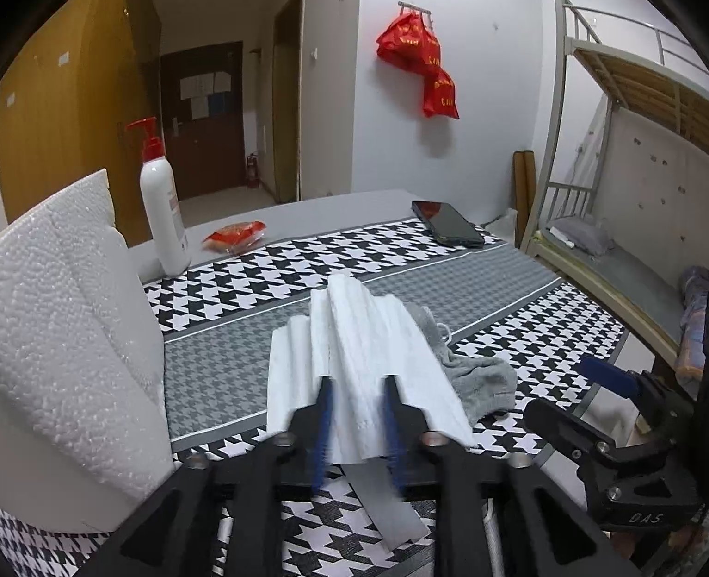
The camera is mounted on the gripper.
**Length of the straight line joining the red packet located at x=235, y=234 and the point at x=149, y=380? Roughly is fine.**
Approx. 24 cm.

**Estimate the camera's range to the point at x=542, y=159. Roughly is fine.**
Approx. 178 cm.

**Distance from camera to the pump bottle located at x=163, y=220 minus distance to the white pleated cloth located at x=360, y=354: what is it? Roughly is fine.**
Approx. 13 cm.

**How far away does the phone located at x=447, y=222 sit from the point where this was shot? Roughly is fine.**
Approx. 43 cm.

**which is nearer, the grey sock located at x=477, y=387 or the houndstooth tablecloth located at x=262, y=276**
The grey sock.

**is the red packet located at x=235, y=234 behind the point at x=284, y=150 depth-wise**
No.

